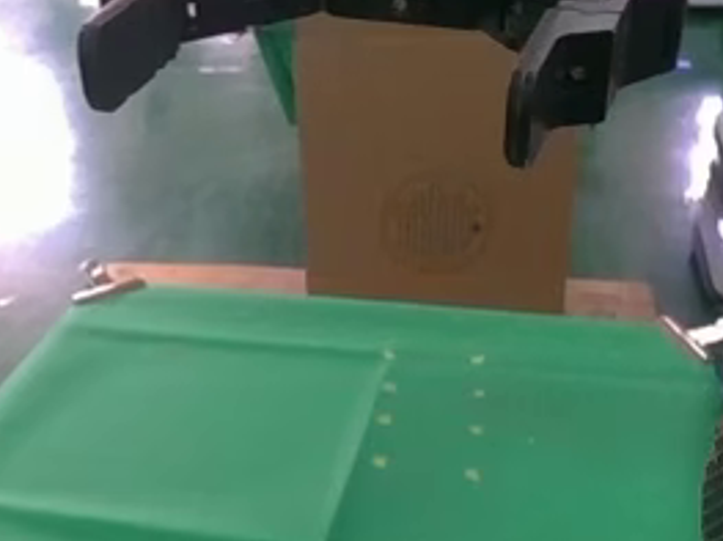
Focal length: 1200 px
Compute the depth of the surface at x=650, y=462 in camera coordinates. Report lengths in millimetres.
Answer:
919 mm or so.
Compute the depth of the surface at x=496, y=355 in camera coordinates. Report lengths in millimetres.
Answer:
1037 mm or so.
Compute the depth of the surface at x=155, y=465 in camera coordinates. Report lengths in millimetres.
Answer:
870 mm or so.
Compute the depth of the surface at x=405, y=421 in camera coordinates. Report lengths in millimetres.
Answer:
942 mm or so.
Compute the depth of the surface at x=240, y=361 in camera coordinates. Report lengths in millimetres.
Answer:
998 mm or so.
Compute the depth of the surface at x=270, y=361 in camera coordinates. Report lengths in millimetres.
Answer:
1002 mm or so.
